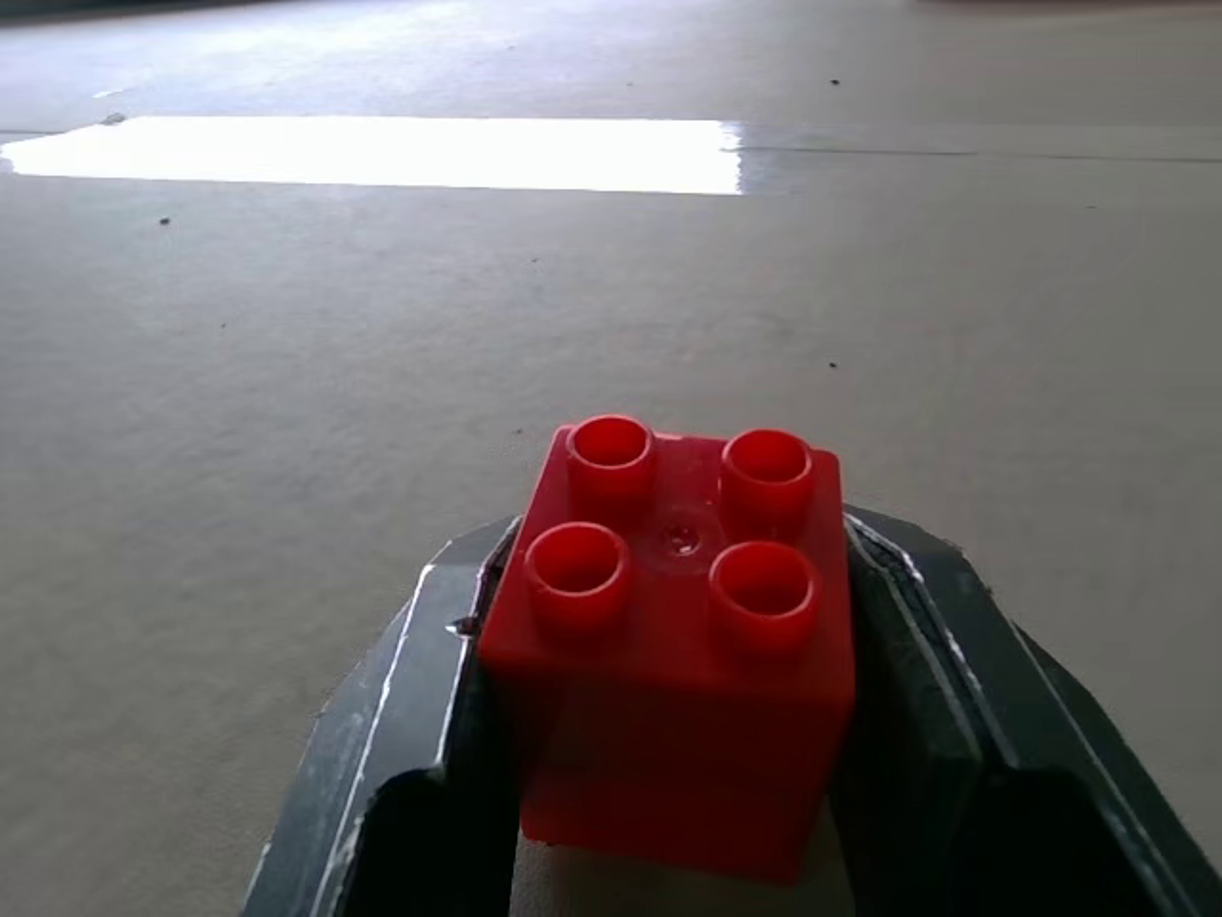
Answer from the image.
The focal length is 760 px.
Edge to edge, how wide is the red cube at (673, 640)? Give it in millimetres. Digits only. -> 32
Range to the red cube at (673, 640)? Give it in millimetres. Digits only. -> 65
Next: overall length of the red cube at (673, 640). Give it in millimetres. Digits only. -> 45
